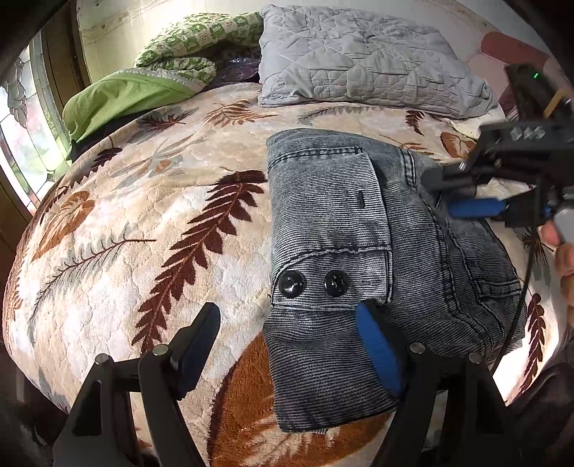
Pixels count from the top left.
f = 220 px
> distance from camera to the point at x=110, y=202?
~8.8 inches
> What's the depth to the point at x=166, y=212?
~7.9 inches
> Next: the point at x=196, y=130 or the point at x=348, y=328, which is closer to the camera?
the point at x=348, y=328
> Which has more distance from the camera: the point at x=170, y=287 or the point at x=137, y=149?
the point at x=137, y=149
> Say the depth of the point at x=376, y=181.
~5.3 inches
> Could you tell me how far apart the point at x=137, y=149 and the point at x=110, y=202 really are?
~6.8 inches
